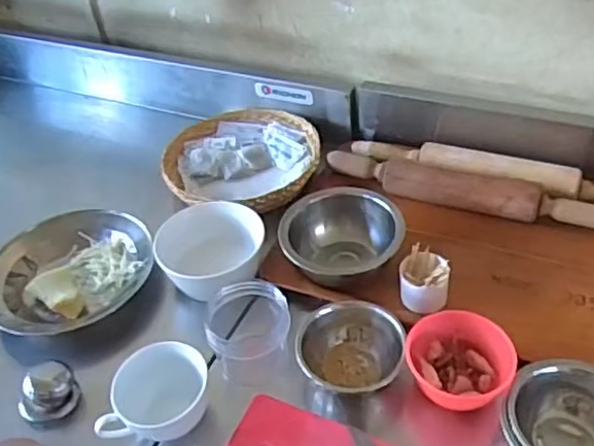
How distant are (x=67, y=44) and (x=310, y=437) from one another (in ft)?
2.992

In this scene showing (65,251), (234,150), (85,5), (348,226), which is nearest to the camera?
(348,226)

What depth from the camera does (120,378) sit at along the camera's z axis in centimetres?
63.6

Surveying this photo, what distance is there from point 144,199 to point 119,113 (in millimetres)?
174

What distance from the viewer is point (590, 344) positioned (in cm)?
69.8

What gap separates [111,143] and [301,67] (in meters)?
0.452

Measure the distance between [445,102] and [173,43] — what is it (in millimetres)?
515

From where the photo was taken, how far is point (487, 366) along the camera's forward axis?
663mm

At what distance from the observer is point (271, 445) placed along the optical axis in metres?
0.633

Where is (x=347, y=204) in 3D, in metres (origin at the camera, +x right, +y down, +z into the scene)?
(0.062, -0.023, 0.790)

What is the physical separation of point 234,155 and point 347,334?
0.395 m

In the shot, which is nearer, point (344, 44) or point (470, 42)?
point (470, 42)

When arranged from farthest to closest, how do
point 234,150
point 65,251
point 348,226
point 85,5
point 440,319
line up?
1. point 85,5
2. point 234,150
3. point 65,251
4. point 348,226
5. point 440,319

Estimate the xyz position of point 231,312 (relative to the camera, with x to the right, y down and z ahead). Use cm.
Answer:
(-7.7, 10.4, 74.8)

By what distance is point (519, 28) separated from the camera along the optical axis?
81.9 cm

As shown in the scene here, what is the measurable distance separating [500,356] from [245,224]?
13.82 inches

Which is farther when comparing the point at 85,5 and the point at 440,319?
the point at 85,5

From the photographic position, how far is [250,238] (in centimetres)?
82.7

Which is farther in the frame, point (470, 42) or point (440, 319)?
point (470, 42)

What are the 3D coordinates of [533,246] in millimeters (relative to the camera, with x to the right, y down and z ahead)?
(299, 29, 812)

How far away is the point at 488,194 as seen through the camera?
80.2 cm

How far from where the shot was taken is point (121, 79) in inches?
46.71

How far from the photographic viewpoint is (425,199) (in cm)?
82.0
